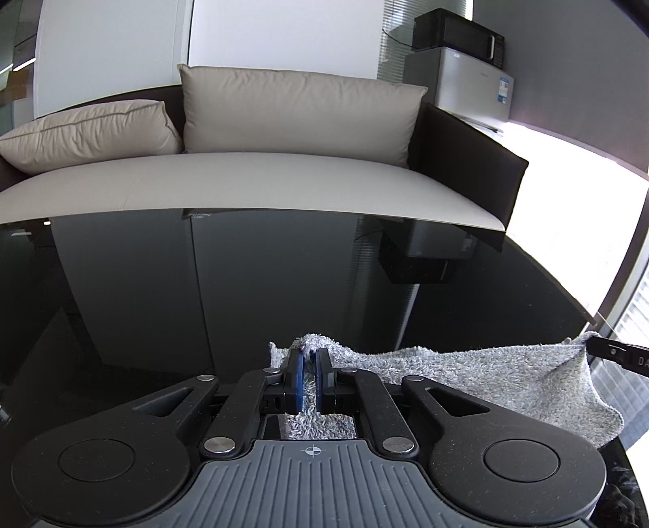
As seen in the photo, which lies farther from the camera: the bench near (270,182) or pixel (241,262)?
Answer:
the bench near (270,182)
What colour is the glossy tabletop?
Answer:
The glossy tabletop is black.
Camera-to-grey towel near (486,377) range in cm?
Answer:
around 20.7 cm
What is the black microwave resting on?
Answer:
The black microwave is on top of a small silver fridge.
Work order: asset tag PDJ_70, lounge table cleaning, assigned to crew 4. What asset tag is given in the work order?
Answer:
The asset tag is PDJ_70.
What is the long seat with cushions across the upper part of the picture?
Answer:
A sofa
